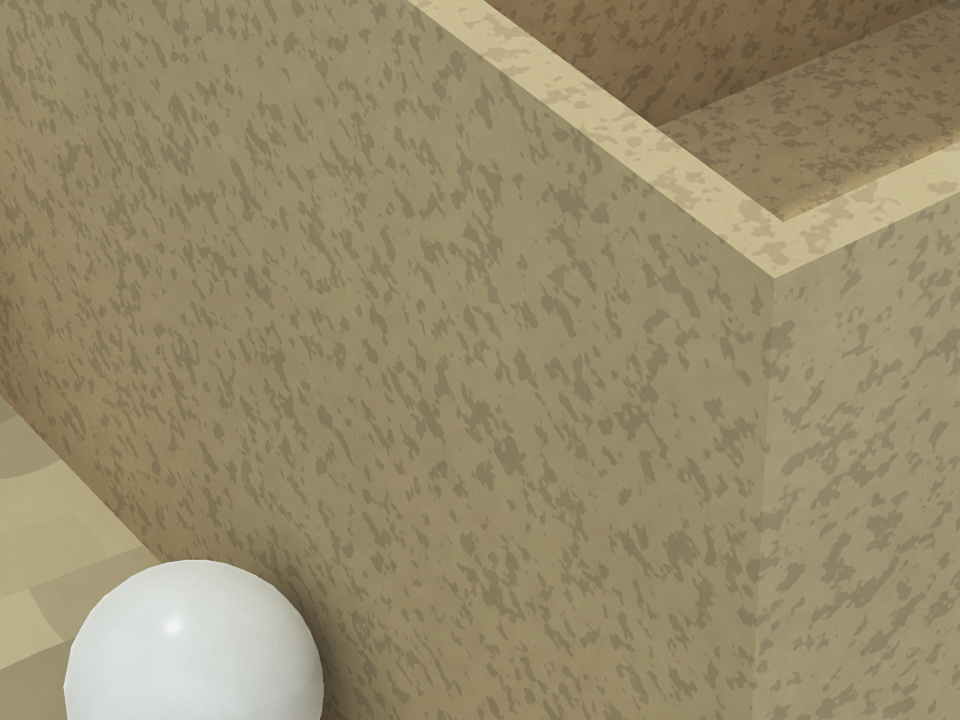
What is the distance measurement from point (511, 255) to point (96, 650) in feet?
0.545

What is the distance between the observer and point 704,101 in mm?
931

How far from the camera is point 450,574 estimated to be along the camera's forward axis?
652 millimetres

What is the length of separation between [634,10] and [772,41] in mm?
59

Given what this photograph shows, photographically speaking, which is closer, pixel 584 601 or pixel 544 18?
pixel 584 601

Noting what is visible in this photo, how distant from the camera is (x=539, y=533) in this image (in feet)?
2.009

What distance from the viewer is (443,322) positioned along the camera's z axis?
612 millimetres

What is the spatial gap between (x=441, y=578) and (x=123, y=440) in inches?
5.73

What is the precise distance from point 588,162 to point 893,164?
37.7 centimetres

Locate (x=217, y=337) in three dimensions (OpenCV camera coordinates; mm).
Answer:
(-57, -5, 705)

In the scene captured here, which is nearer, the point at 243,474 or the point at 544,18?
the point at 243,474

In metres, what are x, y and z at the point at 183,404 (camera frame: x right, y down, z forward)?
(-0.067, 0.010, 0.736)

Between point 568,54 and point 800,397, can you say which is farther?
point 568,54

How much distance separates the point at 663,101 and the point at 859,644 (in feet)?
1.190

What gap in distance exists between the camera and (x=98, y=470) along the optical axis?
2.623 feet

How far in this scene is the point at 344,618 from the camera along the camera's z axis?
0.706 m

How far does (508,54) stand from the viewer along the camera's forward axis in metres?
0.561

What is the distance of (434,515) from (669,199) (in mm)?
139

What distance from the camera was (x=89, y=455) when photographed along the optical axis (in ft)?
2.627

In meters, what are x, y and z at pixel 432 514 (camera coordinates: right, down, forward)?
(-0.009, 0.031, 0.649)

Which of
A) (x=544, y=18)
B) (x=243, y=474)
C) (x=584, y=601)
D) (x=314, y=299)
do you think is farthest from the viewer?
(x=544, y=18)

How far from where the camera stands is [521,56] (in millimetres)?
561

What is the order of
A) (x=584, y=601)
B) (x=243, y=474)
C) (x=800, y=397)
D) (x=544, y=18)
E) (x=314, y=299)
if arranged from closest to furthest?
(x=800, y=397) → (x=584, y=601) → (x=314, y=299) → (x=243, y=474) → (x=544, y=18)
